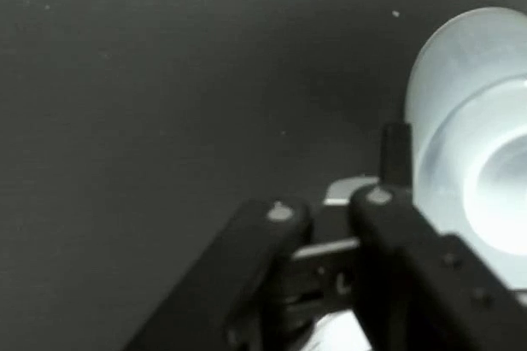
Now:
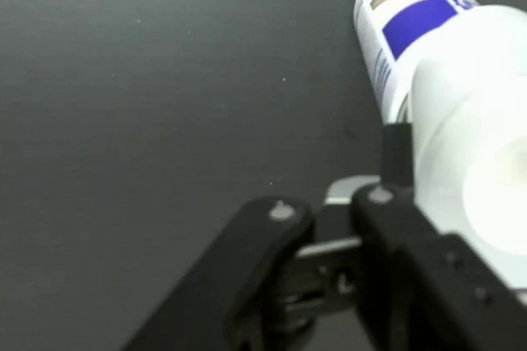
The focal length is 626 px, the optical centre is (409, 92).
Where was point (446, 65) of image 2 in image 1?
moved
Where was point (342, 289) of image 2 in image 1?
on the gripper
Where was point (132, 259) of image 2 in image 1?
out of view
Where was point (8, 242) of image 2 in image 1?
out of view
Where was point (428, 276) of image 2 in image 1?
on the gripper
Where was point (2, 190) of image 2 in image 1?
out of view
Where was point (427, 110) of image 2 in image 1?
moved
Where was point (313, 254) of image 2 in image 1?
on the gripper
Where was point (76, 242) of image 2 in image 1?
out of view
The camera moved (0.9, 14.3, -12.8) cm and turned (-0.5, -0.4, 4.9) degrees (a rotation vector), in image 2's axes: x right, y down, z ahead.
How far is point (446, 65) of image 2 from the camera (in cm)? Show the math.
In image 1: it moved, so can't triangulate
Depth by eye ~ 17.7 cm
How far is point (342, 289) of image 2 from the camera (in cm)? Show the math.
In image 1: it moves with the camera, so can't triangulate
Depth by eye ~ 11.7 cm
